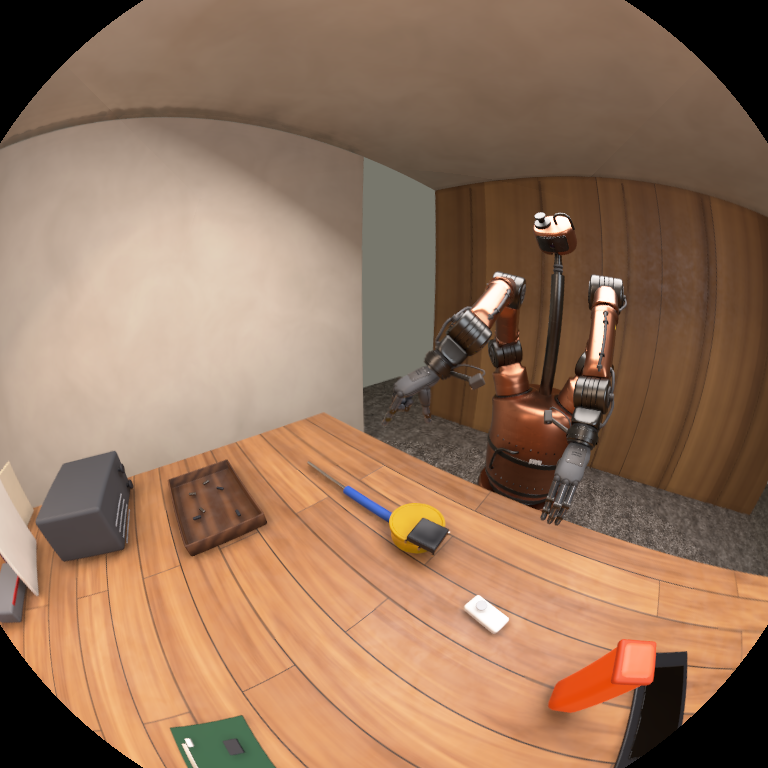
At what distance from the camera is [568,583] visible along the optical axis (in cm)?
33.7

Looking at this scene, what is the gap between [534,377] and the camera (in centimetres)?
202.6

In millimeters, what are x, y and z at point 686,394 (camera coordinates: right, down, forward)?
(2217, 77, 1107)

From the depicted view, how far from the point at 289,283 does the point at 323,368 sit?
0.581 m

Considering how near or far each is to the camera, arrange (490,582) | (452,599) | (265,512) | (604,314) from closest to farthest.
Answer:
(452,599) → (490,582) → (604,314) → (265,512)

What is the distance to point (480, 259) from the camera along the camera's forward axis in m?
2.117

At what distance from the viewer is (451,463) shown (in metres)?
2.022

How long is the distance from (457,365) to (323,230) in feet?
4.636

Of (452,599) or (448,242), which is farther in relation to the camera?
(448,242)

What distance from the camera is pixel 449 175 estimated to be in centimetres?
181.9

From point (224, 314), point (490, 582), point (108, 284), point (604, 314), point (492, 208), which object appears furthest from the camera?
point (492, 208)

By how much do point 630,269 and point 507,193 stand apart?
1.175 m

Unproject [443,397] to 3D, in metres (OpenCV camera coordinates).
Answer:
(0.609, 0.138, 2.748)

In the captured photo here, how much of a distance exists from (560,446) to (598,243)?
171.8 cm

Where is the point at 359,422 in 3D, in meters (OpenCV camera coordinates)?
(-0.188, 0.295, 2.073)

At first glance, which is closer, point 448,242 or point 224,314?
point 224,314

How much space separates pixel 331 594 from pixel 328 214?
180.0cm

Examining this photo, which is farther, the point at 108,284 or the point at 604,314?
the point at 108,284

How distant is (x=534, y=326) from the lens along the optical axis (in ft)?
6.375

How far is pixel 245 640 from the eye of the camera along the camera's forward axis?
0.253 metres

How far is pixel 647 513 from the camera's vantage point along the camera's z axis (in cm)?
112.9

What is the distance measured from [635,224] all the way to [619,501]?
2.018 metres

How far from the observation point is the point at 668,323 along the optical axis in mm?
1144
